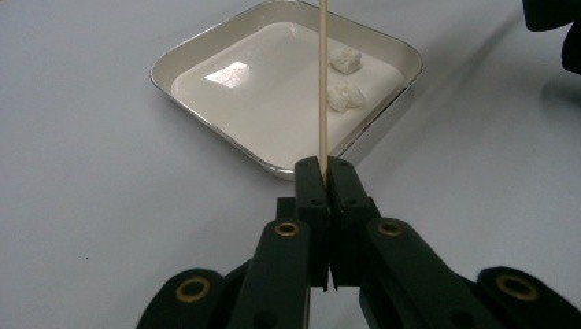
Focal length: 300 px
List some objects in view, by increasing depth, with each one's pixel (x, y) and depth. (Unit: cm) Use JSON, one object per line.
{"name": "white crumpled piece", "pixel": [344, 95], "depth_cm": 19.4}
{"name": "white crumpled piece", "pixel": [345, 61], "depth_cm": 21.9}
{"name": "silver metal tray", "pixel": [251, 78], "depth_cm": 22.2}

